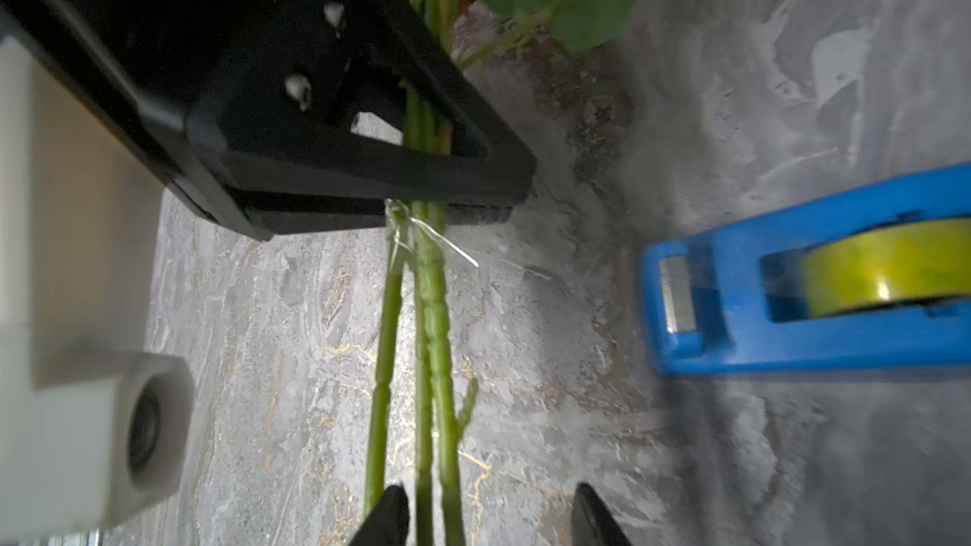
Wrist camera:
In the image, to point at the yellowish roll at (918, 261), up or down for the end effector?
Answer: Up
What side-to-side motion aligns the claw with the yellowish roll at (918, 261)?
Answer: Right by 11.3 centimetres
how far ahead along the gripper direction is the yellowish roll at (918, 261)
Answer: 3.4 centimetres
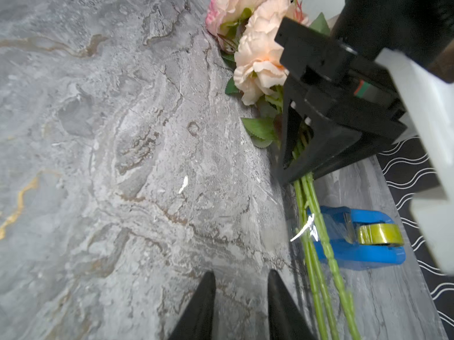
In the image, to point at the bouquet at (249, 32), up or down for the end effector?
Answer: Up
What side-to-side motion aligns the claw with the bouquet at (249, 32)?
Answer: Right by 0.5 centimetres
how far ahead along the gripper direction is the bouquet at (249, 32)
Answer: 15.5 centimetres
